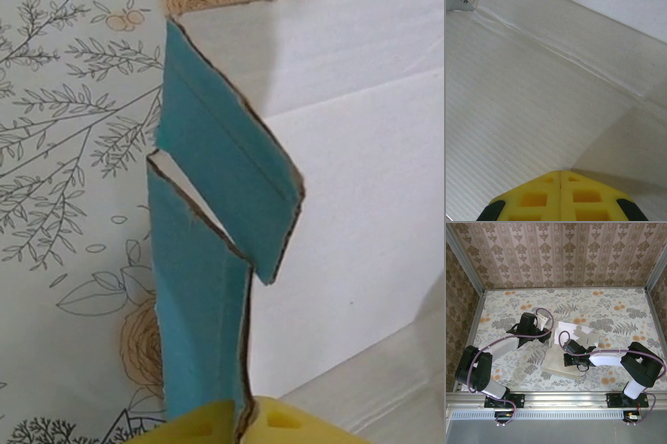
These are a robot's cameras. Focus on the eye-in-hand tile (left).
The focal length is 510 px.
Can you tell me which is farther away, the spot at pixel column 93, row 7 or the spot at pixel column 42, row 405?
the spot at pixel column 93, row 7
distance from the spot at pixel column 414, row 356 to the spot at pixel column 42, row 405?
156 millimetres
Distance of the spot at pixel column 35, row 386 relative to the spot at pixel column 110, row 284?
45 millimetres
closer to camera: the spot at pixel column 414, row 356 or the spot at pixel column 35, row 386?
the spot at pixel column 35, row 386
What's the distance from my viewpoint to the spot at pixel column 297, row 403?
199 millimetres
Distance of the spot at pixel column 110, row 284 from the lens?
196 millimetres
Could you tell me how far apart the spot at pixel column 25, row 338 and the spot at pixel column 93, row 7 really are?
159 millimetres
What's the depth of the spot at pixel column 25, row 338 in this frame?
180 millimetres
